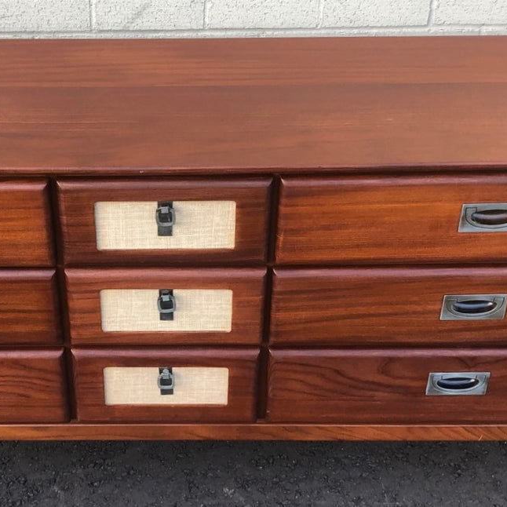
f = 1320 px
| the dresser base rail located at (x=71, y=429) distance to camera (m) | 2.22 |
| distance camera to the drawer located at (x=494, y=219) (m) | 1.95 |
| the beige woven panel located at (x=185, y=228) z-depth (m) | 1.96 |
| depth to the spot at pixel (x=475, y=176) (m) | 1.91 |
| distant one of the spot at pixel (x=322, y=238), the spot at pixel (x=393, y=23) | spot at pixel (x=393, y=23) |
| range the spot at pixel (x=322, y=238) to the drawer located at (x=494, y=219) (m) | 0.25 |
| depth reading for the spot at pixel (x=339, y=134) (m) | 1.96 |
